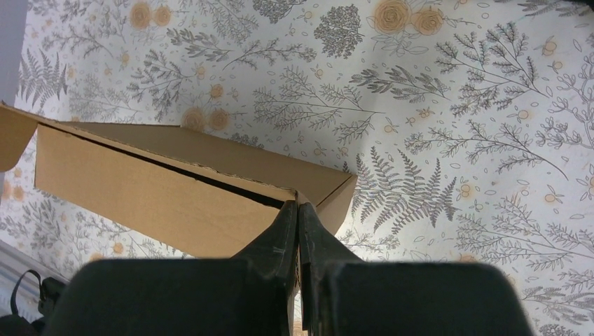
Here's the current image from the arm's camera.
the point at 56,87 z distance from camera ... 50.6 cm
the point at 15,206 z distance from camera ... 55.7 cm
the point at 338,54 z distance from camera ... 36.2 cm
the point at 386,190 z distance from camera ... 35.6 cm
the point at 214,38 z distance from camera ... 41.0 cm
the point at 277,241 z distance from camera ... 9.4 cm
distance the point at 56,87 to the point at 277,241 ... 60.0 cm
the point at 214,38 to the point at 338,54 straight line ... 17.4 cm
